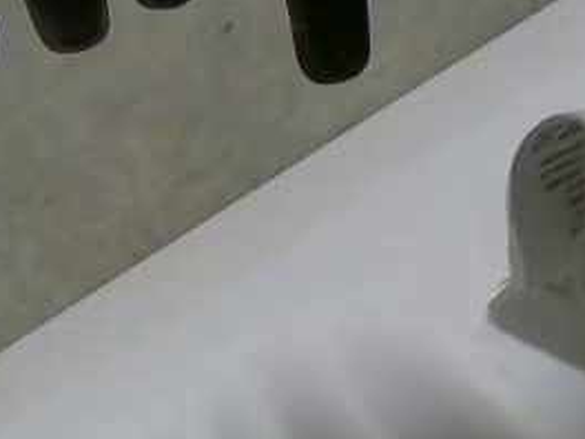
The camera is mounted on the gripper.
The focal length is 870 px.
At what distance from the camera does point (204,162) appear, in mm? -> Looks like 594mm.
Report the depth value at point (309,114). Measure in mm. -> Maybe 602mm.
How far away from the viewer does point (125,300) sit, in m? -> About 0.531m.
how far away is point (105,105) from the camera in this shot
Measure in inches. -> 22.6in or so.
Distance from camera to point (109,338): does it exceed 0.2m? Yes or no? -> yes
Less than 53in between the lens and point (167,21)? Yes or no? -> yes
